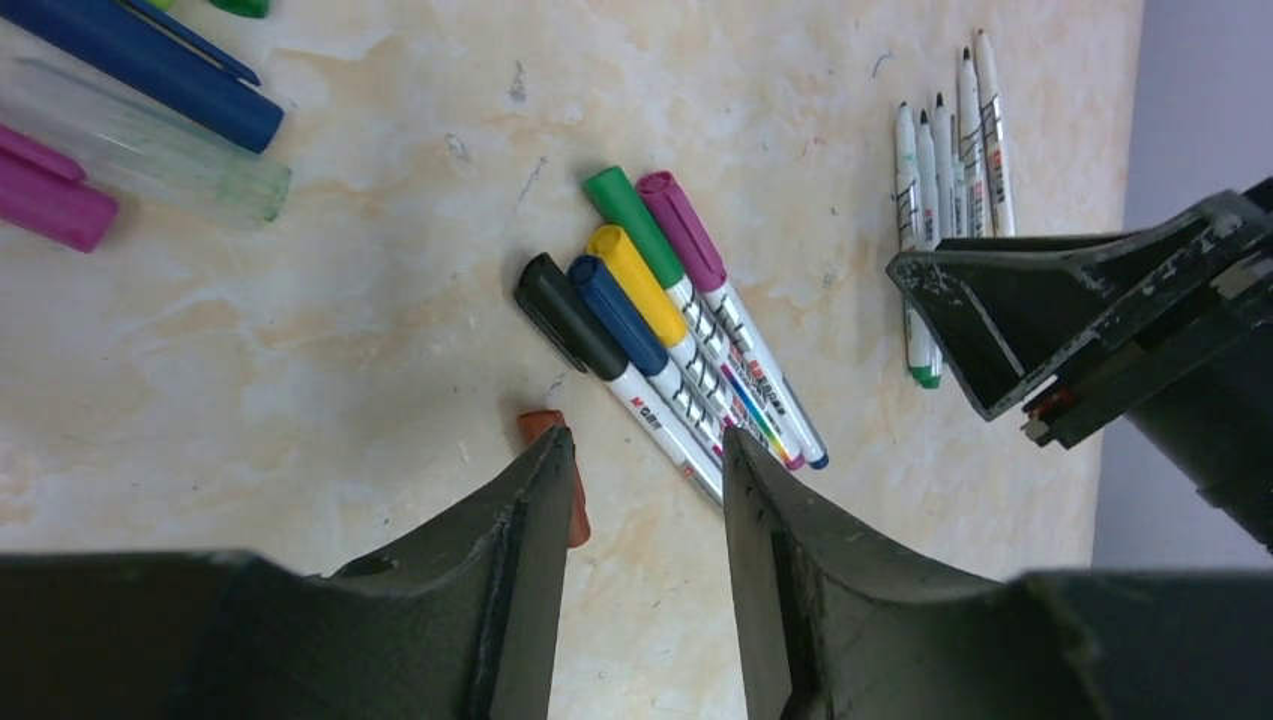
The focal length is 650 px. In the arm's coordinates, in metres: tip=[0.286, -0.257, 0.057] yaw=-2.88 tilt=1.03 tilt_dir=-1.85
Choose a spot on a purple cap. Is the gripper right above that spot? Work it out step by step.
Purple cap: at (661, 194)
Where the gripper would land: (541, 423)
Gap right in the picture: about 0.032 m
Gap up in the picture: about 0.067 m
Picture right, in the arm's axes = (cos(yaw), sin(yaw)) = (cos(-2.88), sin(-2.88)) = (-0.966, -0.259)
Picture up, in the arm's axes = (-sin(yaw), cos(yaw)) = (0.259, -0.966)
Move = gap right * picture right + gap up * picture up = 0.032 * (-0.966, -0.259) + 0.067 * (0.259, -0.966) = (-0.014, -0.073) m
Goal = tip + move = (0.286, -0.257) + (-0.014, -0.073) = (0.272, -0.330) m
Length of the move = sqrt((-0.014)^2 + (-0.073)^2) = 0.074 m
Lined up (within 0.02 m)? 0.074 >= 0.02, so no
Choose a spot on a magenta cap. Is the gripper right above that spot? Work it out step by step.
Magenta cap: at (50, 203)
Where the gripper would land: (541, 423)
Gap right in the picture: about -0.102 m
Gap up in the picture: about 0.047 m
Picture right, in the arm's axes = (cos(yaw), sin(yaw)) = (cos(-2.88), sin(-2.88)) = (-0.966, -0.259)
Picture up, in the arm's axes = (-sin(yaw), cos(yaw)) = (0.259, -0.966)
Move = gap right * picture right + gap up * picture up = -0.102 * (-0.966, -0.259) + 0.047 * (0.259, -0.966) = (0.111, -0.019) m
Goal = tip + move = (0.286, -0.257) + (0.111, -0.019) = (0.397, -0.276) m
Length of the move = sqrt(0.111^2 + (-0.019)^2) = 0.113 m
Lined up (within 0.02 m)? 0.113 >= 0.02, so no
